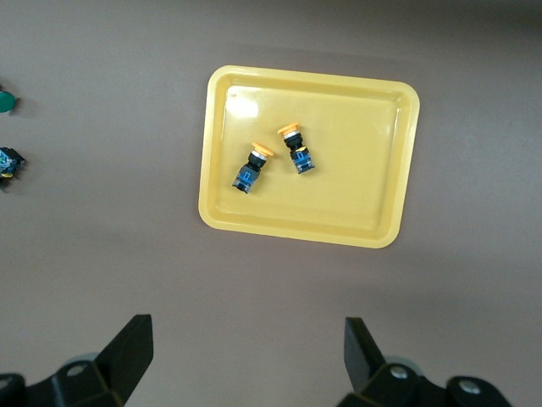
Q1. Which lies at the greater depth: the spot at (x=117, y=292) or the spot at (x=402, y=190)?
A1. the spot at (x=117, y=292)

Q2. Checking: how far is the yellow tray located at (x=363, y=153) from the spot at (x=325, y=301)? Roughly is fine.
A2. about 0.27 meters

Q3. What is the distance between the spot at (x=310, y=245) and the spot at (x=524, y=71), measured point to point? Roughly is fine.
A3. about 0.44 meters

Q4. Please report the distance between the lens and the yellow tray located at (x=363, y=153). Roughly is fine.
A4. about 0.55 meters

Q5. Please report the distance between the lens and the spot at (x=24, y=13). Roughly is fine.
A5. about 0.56 meters

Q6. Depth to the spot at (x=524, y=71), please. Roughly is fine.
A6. about 0.51 meters

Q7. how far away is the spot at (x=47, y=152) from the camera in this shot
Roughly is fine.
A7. about 0.59 meters

